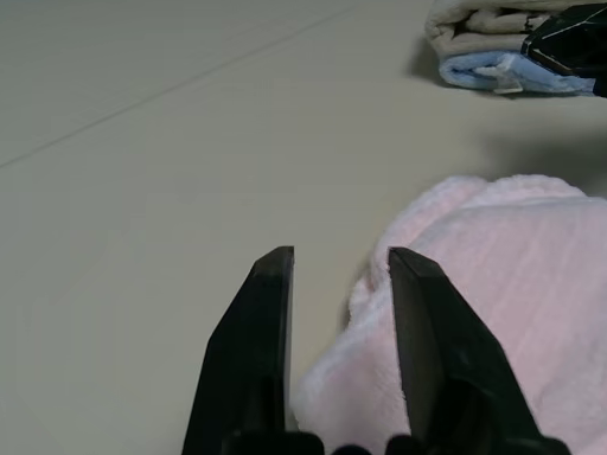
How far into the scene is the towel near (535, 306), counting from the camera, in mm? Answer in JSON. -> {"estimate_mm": 176}
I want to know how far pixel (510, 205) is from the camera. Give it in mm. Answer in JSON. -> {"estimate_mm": 217}
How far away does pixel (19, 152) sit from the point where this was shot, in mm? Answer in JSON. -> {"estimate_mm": 357}
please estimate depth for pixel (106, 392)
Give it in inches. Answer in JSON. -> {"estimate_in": 7.8}
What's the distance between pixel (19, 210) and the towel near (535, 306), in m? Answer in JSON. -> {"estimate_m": 0.300}
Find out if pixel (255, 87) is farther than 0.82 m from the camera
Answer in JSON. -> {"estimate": false}
